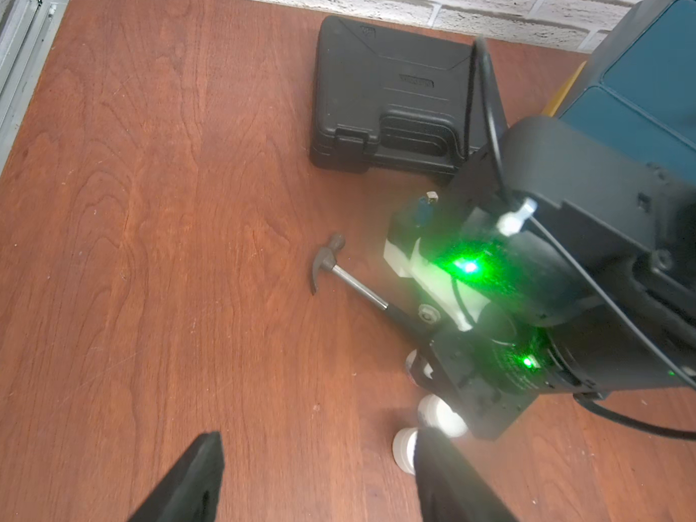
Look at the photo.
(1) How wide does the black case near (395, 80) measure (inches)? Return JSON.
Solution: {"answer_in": 7.1}
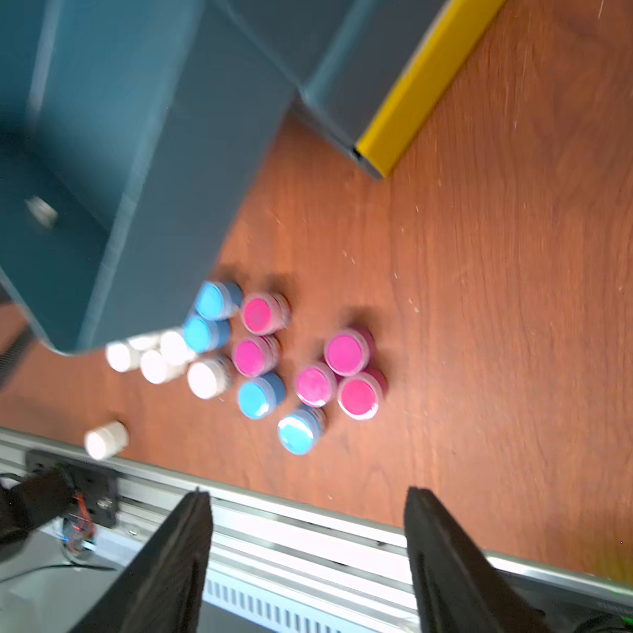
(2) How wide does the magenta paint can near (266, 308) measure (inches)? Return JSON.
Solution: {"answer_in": 1.7}
